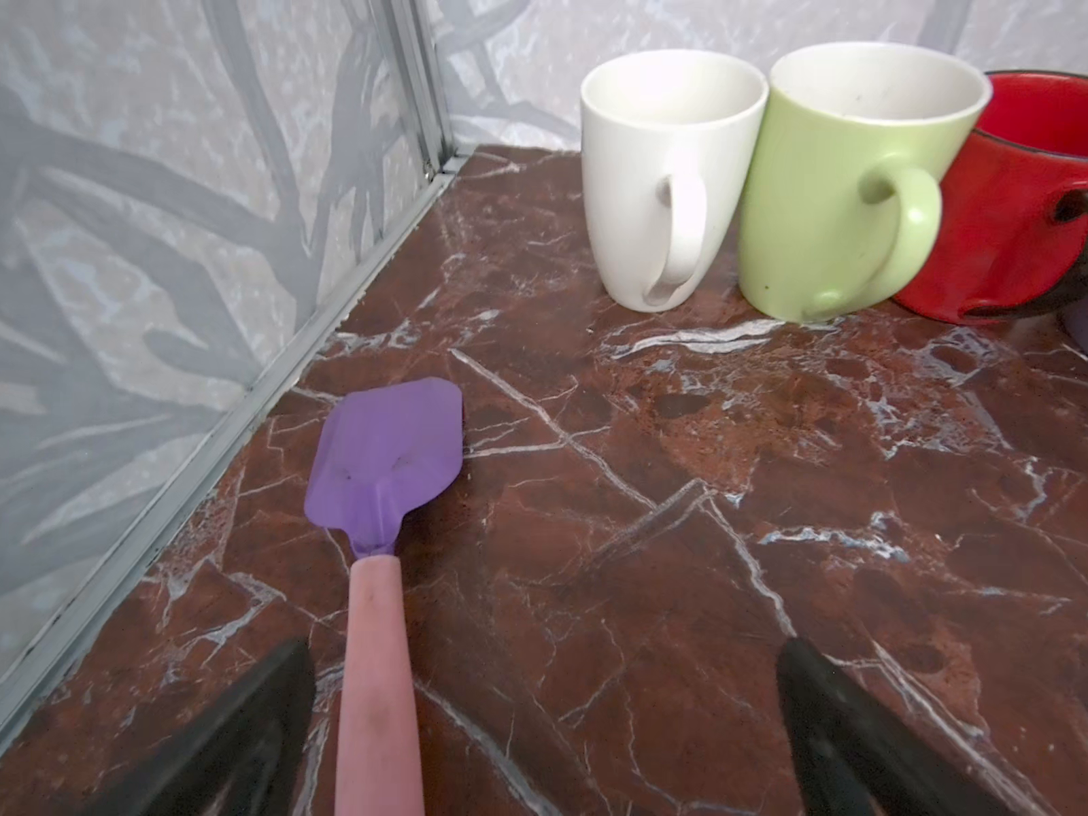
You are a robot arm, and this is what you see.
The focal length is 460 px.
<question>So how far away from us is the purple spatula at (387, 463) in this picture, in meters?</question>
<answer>0.189m.</answer>
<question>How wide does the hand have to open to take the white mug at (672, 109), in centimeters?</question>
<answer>7.3cm.</answer>
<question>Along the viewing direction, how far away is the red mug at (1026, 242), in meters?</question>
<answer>0.202m.</answer>
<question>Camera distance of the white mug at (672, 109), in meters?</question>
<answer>0.236m.</answer>
